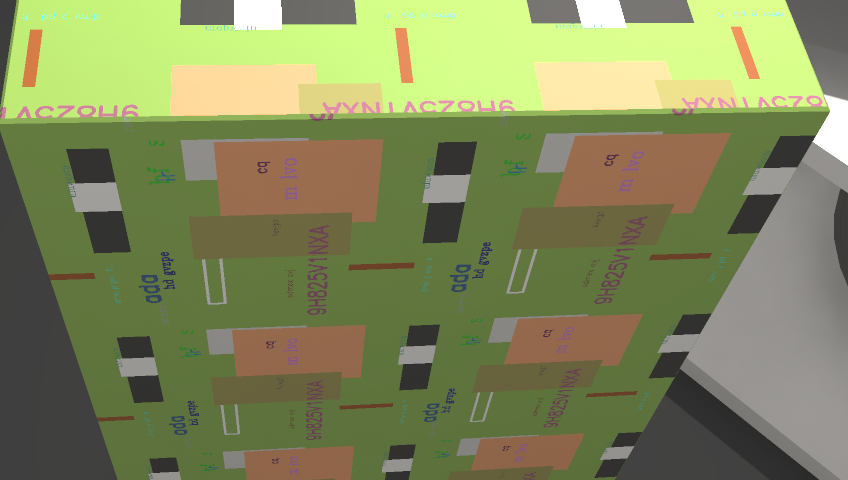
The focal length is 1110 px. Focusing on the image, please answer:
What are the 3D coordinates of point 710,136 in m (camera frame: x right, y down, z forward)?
(0.066, -0.024, 0.256)

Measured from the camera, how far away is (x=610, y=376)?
1.155 ft

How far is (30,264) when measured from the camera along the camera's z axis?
564 millimetres

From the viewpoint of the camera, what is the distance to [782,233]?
0.605 m

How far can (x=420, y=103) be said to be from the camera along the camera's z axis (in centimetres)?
24.1

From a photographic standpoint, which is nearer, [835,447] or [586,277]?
[586,277]

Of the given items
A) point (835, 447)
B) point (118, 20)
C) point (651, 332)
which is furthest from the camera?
point (835, 447)

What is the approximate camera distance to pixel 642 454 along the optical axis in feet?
1.752

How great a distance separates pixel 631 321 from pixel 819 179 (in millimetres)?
352

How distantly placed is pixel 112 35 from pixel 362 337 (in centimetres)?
11.4

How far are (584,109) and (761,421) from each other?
343 mm

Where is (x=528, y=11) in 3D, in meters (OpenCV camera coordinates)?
(0.025, -0.054, 0.261)

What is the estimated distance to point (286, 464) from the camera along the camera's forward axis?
0.383 meters

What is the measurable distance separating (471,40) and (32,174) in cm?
10.2

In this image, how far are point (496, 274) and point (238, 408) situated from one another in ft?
0.331

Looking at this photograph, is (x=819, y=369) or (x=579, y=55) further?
(x=819, y=369)

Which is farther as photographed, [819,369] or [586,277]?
[819,369]

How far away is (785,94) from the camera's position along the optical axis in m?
0.253

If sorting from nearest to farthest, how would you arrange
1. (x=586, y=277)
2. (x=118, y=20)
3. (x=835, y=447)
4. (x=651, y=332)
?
(x=118, y=20) → (x=586, y=277) → (x=651, y=332) → (x=835, y=447)

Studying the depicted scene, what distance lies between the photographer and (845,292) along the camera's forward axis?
23.07 inches

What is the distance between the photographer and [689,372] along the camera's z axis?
1.836 ft

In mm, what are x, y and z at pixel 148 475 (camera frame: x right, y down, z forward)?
(-94, 80, 379)

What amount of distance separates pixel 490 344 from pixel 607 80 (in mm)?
104
